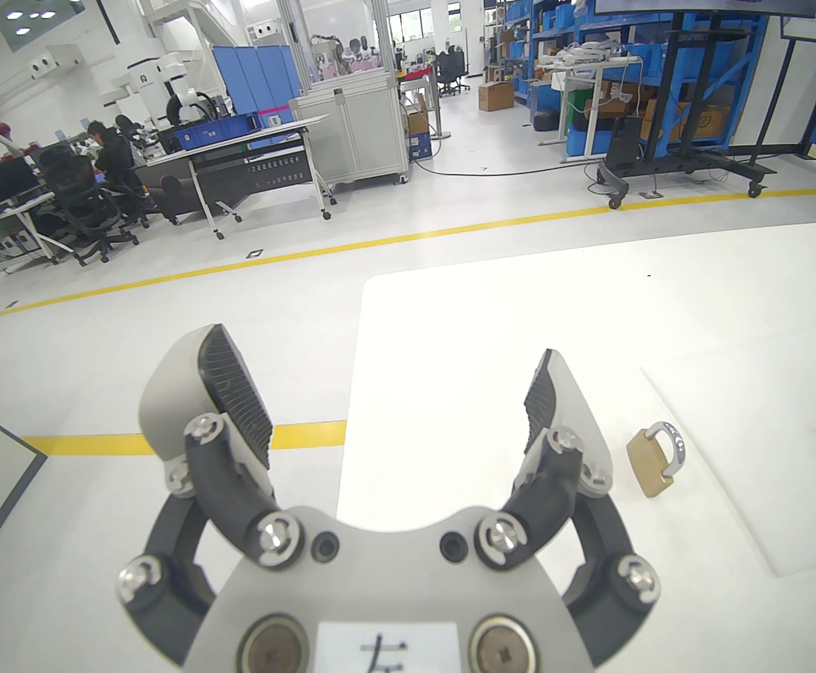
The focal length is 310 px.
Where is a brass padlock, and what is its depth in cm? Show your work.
Pixel: (655, 473)
Endpoints: (645, 429), (671, 483)
Apparent size = sqrt((671 - 645)**2 + (483 - 429)**2) = 60 px
True size ~ 4.2 cm
Depth = focal length * true size / apparent size = 310 * 4.2 / 60 = 21.7 cm
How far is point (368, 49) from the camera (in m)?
2.529
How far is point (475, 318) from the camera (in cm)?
40.6
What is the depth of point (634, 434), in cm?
26.7
